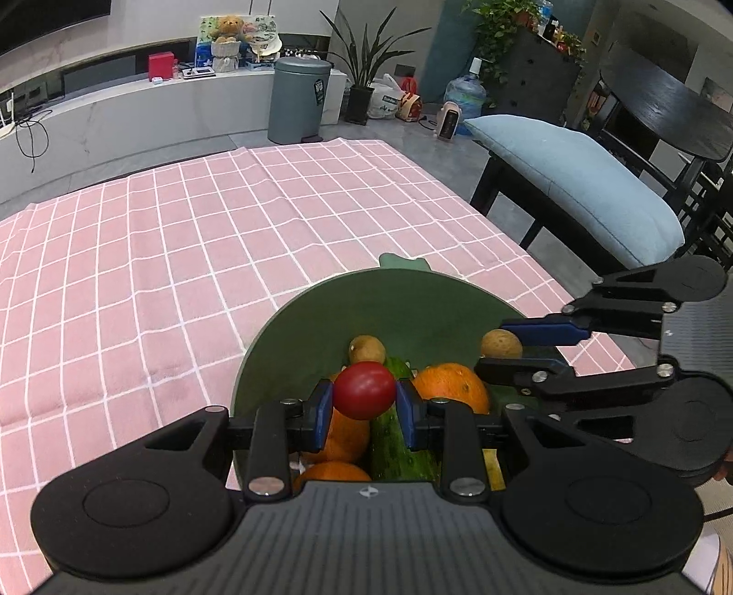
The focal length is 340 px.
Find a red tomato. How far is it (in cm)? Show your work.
Location: (365, 389)
Edge pixels: (364, 361), (364, 420)
Apparent size = 420 - 361 = 59 px
Real size ≈ 2.9 cm
Distance from the camera = focal length * real size / apparent size = 340 * 2.9 / 59 = 16.7 cm
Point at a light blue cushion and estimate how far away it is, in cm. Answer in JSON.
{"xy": [572, 182], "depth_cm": 45.2}
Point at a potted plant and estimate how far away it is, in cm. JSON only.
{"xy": [361, 68], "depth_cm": 157.3}
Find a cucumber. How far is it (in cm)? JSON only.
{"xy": [393, 450], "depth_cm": 17.4}
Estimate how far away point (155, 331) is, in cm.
23.2
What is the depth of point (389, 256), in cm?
21.9
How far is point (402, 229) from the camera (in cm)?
39.1
